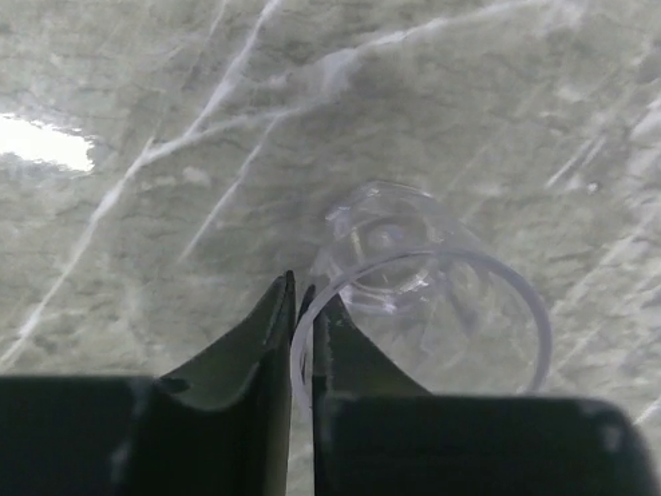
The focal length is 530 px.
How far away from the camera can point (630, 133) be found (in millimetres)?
207

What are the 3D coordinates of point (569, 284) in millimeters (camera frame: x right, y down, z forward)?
(106, 16, 232)

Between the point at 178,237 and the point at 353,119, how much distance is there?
71 mm

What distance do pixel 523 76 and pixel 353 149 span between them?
0.067m

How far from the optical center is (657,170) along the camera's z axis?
0.717ft

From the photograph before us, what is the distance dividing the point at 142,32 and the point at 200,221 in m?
0.061

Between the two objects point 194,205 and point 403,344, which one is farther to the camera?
point 403,344

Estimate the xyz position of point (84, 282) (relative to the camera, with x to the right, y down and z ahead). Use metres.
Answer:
(-0.082, 0.012, 0.175)

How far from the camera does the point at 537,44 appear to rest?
0.181 meters

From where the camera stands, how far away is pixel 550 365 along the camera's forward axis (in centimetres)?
25.0

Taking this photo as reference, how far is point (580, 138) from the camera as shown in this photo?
0.201 m

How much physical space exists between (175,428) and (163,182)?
137mm

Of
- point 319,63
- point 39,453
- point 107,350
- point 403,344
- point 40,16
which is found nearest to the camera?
point 39,453

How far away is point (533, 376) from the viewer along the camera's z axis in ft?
0.805

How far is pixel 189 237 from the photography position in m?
0.177

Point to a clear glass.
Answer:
(438, 306)

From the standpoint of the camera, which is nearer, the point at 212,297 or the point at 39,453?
the point at 39,453

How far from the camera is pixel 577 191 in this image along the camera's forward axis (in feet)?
0.696
